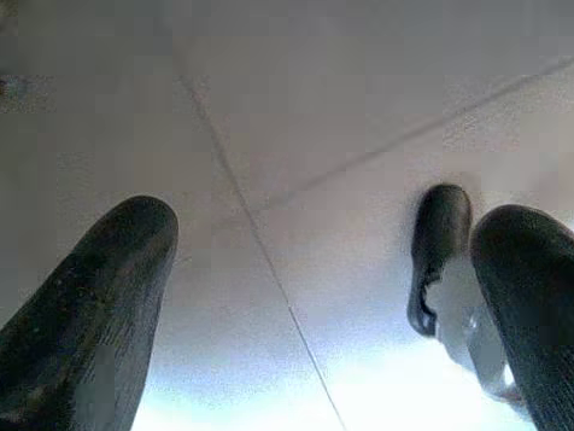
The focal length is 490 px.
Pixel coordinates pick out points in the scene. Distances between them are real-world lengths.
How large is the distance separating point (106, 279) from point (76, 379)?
0.053 ft

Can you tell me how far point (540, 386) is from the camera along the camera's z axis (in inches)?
3.13

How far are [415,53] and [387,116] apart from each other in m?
0.081

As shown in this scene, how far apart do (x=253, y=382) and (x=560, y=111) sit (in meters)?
0.511

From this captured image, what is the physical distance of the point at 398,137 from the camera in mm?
598

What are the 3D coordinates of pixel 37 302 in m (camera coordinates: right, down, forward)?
(-0.034, 0.012, 0.066)

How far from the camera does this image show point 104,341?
0.065m

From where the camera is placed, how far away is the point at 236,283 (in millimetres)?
648

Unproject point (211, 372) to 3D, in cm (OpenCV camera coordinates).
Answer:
(-10.3, 21.2, 66.7)

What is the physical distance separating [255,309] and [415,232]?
230 millimetres

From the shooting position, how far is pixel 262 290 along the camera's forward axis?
25.33 inches

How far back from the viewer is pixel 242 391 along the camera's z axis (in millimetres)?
662

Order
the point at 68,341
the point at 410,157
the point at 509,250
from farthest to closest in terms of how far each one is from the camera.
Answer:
the point at 410,157 > the point at 509,250 > the point at 68,341

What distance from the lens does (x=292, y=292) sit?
2.084 ft

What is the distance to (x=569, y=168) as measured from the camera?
1.878ft

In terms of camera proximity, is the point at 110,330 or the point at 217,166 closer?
the point at 110,330

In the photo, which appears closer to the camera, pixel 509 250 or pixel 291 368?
pixel 509 250

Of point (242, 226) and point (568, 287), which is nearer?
point (568, 287)

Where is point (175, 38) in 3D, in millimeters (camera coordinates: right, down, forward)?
(-147, -234, 640)

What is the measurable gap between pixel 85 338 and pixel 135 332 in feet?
0.061

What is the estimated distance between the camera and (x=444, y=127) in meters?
0.589

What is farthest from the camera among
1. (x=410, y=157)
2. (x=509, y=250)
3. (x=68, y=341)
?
(x=410, y=157)
